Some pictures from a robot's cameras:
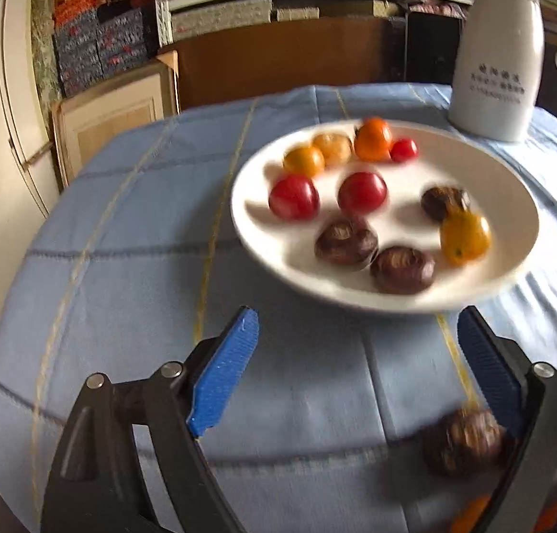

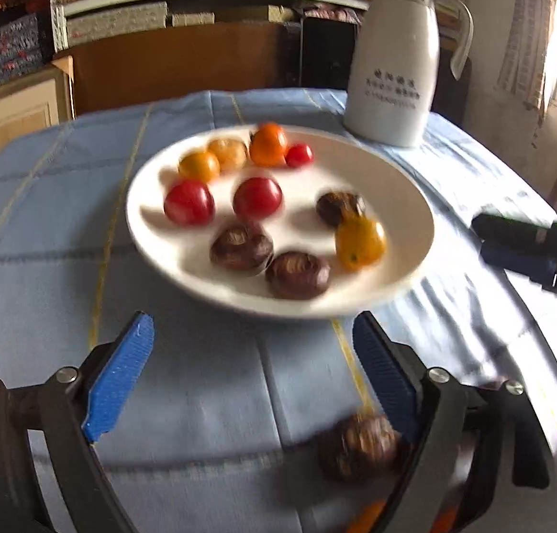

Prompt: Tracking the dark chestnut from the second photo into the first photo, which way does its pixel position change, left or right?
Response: Right

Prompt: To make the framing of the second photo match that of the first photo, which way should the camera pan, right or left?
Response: Left

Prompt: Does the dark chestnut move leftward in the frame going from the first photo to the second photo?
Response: Yes

